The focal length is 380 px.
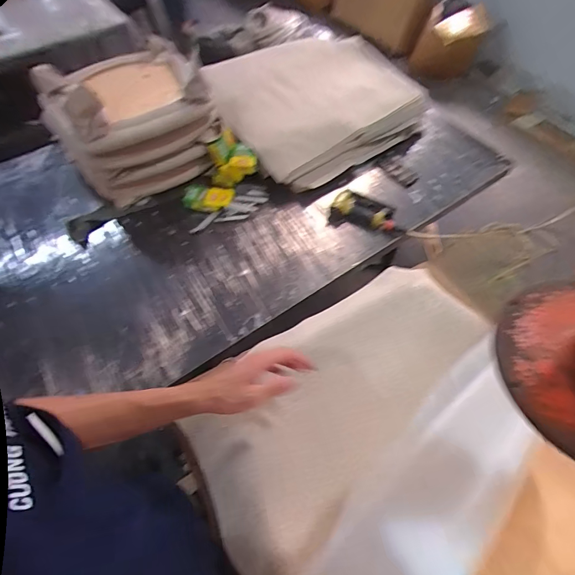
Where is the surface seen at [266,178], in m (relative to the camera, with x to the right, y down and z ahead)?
(-0.077, -0.393, 1.370)

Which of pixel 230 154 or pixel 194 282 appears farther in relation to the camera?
pixel 230 154

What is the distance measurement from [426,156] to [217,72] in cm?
88.6

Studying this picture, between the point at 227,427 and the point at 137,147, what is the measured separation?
2.877 feet

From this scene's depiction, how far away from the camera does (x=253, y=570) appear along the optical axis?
0.530 m

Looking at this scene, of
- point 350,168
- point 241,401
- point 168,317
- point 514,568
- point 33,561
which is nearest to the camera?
point 33,561

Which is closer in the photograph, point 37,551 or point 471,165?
point 37,551

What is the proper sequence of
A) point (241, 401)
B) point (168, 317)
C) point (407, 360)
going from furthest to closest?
point (168, 317)
point (407, 360)
point (241, 401)

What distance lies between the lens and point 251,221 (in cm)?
124.4

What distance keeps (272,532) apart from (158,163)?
1.055 m

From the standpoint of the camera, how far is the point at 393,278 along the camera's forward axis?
78.4cm

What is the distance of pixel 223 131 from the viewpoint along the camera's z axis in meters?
1.251

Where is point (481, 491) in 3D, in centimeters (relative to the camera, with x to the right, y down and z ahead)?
(19.0, 19.9, 37.1)

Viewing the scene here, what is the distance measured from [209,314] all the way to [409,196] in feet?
2.668

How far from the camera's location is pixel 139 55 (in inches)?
51.95

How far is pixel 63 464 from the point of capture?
10.18 inches

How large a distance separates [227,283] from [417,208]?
0.726m

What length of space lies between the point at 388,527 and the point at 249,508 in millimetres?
232

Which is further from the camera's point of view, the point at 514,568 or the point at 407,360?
the point at 407,360

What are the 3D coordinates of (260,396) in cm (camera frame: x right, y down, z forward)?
(-3.5, 14.3, 49.8)

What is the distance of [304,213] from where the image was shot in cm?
129.9

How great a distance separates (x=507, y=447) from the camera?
38.9 cm

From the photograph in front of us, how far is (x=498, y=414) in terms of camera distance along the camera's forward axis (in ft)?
1.316
